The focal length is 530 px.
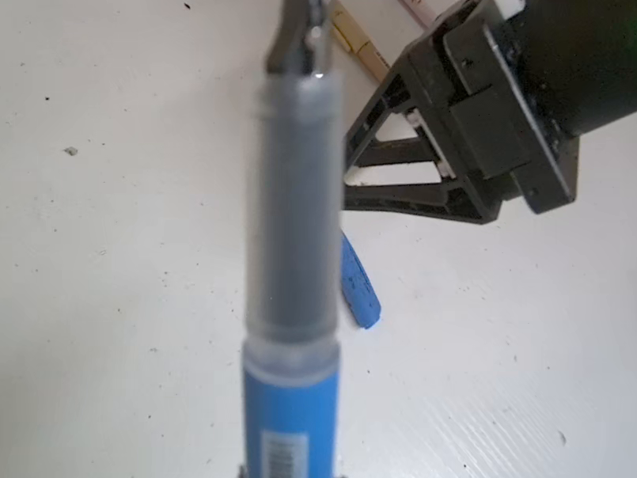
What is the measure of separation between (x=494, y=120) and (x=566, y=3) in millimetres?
42

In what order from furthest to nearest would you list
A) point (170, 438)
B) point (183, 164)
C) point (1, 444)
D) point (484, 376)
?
point (484, 376)
point (183, 164)
point (170, 438)
point (1, 444)

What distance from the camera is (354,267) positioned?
10.93 inches

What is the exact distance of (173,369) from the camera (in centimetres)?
23.0

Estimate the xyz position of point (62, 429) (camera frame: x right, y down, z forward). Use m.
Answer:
(-0.100, 0.069, 0.204)

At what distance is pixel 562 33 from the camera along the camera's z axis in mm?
175

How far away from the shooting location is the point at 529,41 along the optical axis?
18.2 cm

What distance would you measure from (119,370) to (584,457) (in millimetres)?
247

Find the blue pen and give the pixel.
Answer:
[291, 314]

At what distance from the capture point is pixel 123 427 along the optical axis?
213 mm

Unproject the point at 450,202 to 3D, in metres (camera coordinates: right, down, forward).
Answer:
(0.050, -0.014, 0.207)

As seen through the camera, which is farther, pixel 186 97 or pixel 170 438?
pixel 186 97

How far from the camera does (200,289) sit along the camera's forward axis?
24.9 centimetres

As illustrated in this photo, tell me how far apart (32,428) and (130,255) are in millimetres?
77

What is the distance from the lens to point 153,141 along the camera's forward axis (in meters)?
0.270

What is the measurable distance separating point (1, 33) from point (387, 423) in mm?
267

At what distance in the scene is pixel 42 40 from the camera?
0.878 feet

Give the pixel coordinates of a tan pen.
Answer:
[356, 43]
